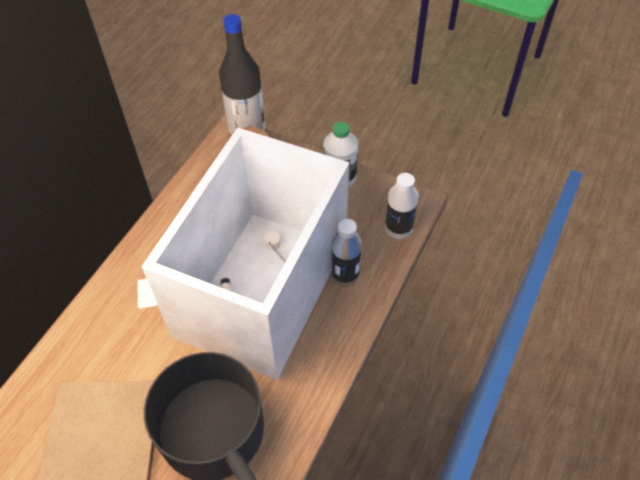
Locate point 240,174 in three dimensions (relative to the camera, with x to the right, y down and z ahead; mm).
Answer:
(-138, -113, 1182)

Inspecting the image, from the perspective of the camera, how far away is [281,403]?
1091mm

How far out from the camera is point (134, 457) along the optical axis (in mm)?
1024

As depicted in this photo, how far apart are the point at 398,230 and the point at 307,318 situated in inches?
9.36

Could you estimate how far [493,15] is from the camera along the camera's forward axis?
116.57 inches

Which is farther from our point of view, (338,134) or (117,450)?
(338,134)

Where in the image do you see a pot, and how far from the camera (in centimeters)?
[206,416], 107.6 centimeters

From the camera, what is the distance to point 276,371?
1.09 metres

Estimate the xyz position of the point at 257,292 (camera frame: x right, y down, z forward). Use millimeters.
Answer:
(-110, 93, 1207)

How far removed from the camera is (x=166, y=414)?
1.08 meters

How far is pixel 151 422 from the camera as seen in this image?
101.4 centimetres

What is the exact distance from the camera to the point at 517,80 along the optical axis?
245.8cm

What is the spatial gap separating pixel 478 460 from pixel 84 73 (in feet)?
4.59

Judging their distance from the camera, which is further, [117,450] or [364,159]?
[364,159]

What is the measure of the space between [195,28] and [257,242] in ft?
6.37

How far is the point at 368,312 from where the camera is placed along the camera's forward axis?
1185 millimetres

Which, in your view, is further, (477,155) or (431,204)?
(477,155)

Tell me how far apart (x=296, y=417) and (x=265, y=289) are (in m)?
0.24
